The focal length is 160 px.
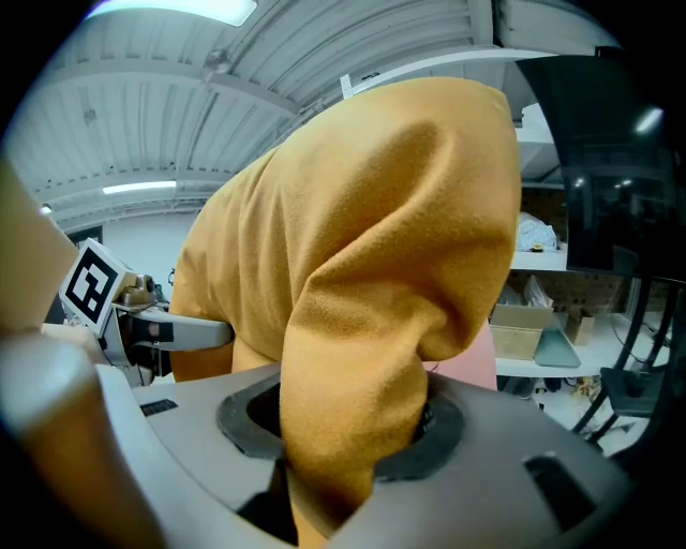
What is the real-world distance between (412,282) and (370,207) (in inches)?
1.41

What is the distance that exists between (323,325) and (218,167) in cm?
365.0

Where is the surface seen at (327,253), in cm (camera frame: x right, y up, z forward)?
(-0.7, 1.1, 7.2)

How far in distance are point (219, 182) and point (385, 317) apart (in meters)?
3.75

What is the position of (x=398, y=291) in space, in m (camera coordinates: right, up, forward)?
(0.023, -0.005, 0.066)

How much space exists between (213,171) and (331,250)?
146.85 inches

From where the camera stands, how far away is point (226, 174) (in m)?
2.39

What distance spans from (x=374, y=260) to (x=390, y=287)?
1.4 centimetres

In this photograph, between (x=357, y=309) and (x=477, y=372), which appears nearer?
(x=357, y=309)

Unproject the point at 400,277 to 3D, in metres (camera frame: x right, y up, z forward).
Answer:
(0.024, 0.001, 0.066)

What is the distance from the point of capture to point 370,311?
0.214 ft

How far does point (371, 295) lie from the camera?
0.07 metres

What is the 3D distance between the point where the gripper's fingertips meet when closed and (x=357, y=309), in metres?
0.06

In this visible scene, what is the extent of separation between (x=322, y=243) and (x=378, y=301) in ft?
0.12

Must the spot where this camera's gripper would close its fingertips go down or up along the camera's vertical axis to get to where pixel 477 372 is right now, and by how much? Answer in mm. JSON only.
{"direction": "down", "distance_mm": 172}

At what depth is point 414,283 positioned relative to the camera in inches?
2.58

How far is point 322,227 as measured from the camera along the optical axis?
68mm

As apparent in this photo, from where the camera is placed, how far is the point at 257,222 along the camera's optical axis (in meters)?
0.10

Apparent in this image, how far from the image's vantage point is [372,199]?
0.06 metres

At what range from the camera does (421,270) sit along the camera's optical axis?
63mm

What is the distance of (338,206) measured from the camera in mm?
63
